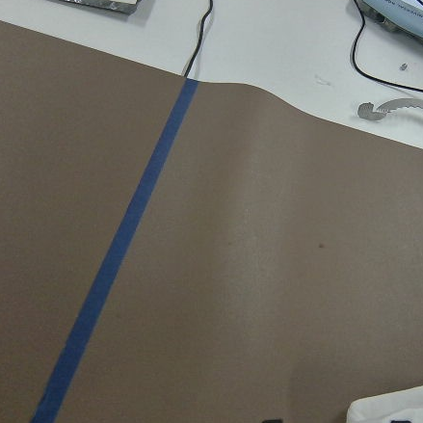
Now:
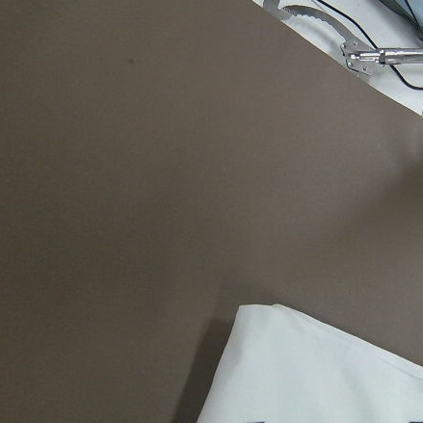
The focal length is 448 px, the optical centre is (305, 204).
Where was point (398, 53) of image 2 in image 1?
out of view
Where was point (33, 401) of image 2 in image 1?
out of view
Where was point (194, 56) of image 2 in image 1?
[363, 216]
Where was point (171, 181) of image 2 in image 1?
[398, 354]
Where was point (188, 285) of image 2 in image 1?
out of view
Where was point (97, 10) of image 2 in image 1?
[276, 206]
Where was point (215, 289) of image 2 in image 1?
out of view
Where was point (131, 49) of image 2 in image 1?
[315, 233]
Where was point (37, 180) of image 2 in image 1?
[301, 400]
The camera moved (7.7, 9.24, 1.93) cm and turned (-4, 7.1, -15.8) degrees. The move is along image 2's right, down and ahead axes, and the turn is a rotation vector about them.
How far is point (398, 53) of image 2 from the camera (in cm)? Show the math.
Match in image 1: out of view, so can't triangulate
Depth by eye ≈ 55.4 cm
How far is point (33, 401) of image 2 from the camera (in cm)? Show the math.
Match in image 1: out of view, so can't triangulate
Depth by eye ≈ 19.2 cm
